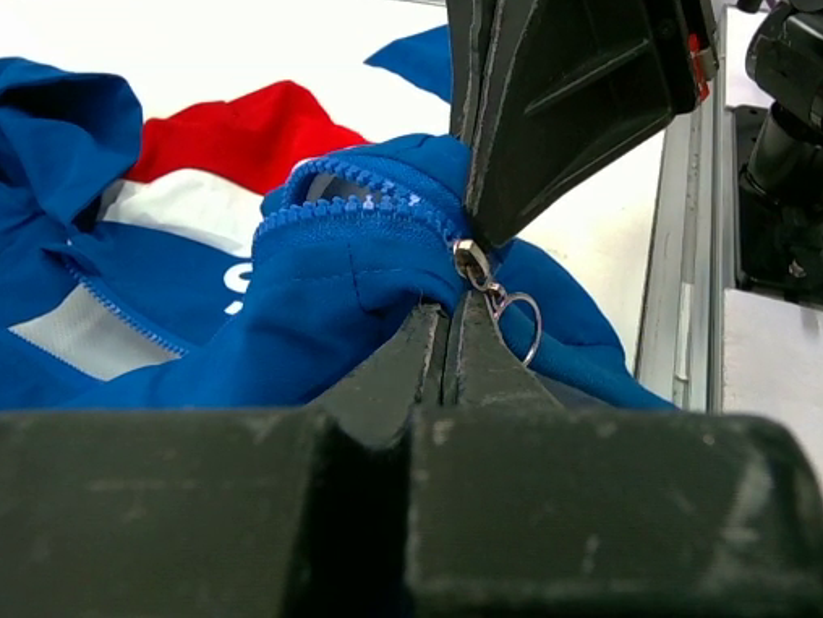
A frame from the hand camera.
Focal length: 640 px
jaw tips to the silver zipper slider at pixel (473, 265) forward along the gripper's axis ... 0.8 cm.
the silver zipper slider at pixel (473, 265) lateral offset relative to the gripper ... Right by 0.4 cm.
